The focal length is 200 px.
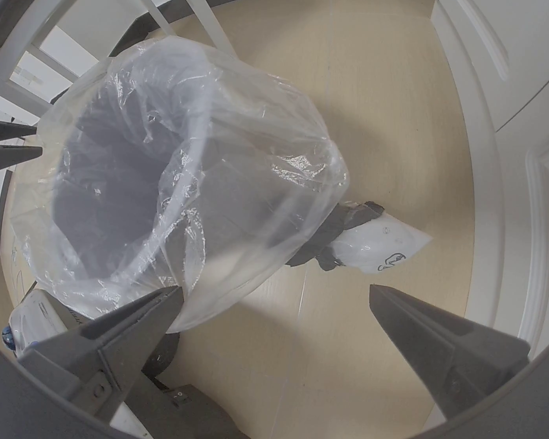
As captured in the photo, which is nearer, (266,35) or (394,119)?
(394,119)

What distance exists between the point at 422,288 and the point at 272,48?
0.565 m

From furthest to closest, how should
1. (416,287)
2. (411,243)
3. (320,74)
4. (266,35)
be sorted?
(266,35)
(320,74)
(416,287)
(411,243)

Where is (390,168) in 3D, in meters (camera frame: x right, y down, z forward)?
(0.182, -0.075, 0.288)

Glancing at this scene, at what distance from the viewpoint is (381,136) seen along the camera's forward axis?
11.69 inches

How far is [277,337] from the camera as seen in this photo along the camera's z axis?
0.304 metres

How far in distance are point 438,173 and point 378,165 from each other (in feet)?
0.331

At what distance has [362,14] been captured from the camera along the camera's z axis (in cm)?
32.6

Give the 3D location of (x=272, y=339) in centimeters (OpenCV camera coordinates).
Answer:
(-0.3, 19.0, 30.6)

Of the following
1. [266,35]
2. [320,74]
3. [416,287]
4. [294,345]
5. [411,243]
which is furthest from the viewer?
[266,35]

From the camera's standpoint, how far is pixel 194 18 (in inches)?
19.85

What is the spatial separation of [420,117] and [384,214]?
0.203m

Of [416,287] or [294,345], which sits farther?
[294,345]

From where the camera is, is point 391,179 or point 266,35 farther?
point 266,35

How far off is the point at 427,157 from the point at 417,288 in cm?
20.3

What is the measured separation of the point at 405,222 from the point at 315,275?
15.5 cm

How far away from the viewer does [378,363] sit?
10.19 inches

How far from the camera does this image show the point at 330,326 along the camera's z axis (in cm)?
28.5

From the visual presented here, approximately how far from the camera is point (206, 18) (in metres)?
0.270

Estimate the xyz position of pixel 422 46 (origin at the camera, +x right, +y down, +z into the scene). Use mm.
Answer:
(325, -356, 279)

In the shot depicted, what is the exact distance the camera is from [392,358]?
0.832 feet

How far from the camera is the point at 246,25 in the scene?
0.419 meters

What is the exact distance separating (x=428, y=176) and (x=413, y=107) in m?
0.131
